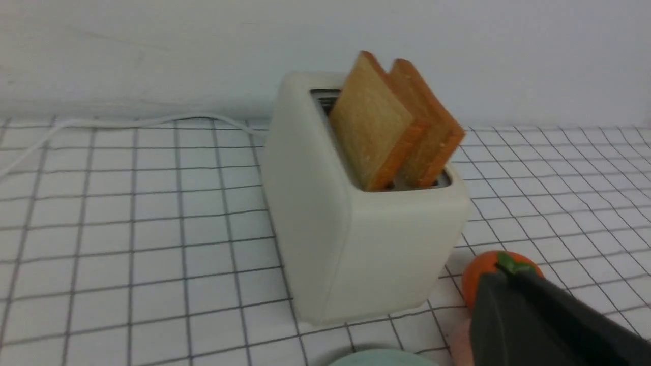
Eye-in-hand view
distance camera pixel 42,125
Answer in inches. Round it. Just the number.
22
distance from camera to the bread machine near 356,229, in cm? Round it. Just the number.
32
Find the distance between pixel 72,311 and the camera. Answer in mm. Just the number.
386
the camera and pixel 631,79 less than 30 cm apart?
No
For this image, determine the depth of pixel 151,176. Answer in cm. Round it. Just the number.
52
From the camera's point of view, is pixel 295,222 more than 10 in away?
Yes
